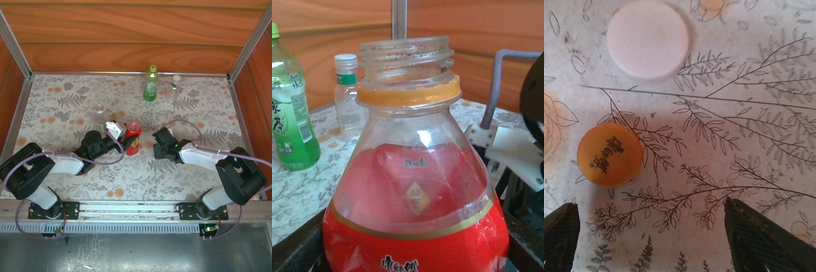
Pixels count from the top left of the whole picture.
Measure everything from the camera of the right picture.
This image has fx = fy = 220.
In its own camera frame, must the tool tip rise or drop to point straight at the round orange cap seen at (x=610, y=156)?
Up
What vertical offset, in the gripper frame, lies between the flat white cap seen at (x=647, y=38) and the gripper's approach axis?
Up by 2.6 inches
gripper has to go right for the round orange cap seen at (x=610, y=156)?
No
